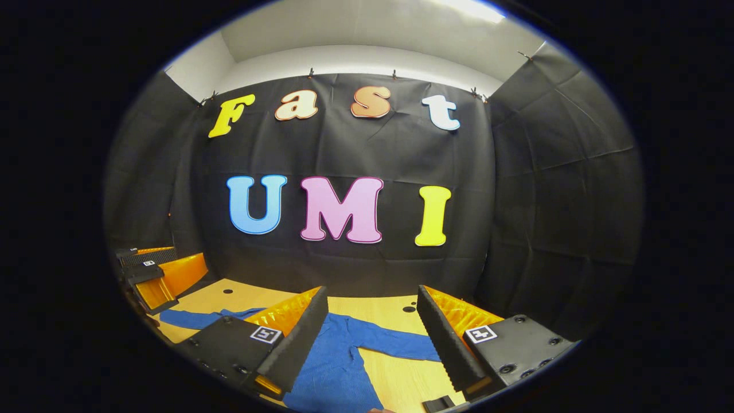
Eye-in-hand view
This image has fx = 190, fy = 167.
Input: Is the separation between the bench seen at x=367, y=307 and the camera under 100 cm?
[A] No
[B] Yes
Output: B
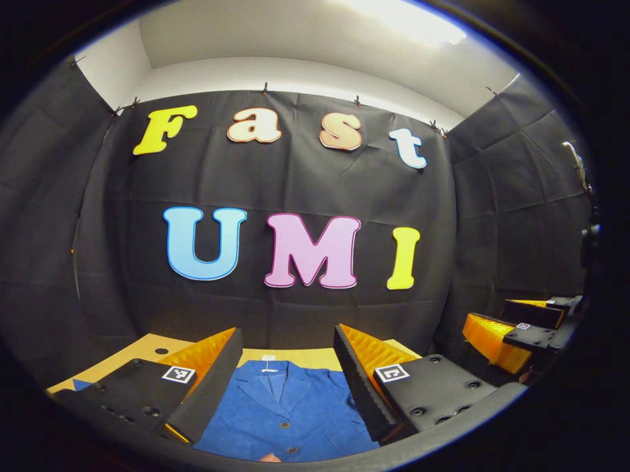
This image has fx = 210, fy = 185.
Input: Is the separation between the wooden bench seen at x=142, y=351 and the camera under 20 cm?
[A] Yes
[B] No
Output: B
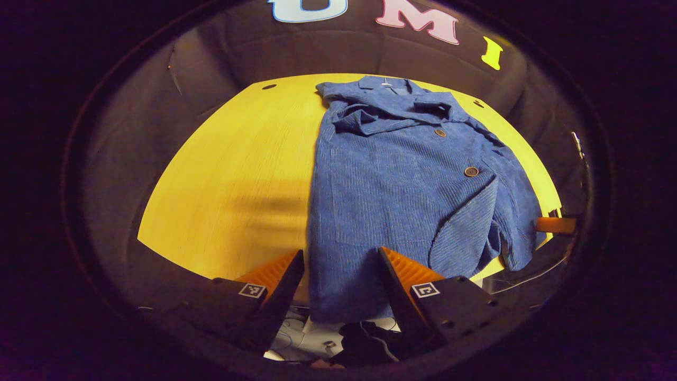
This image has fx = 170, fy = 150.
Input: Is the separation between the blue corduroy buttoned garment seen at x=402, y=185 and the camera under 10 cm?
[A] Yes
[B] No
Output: B
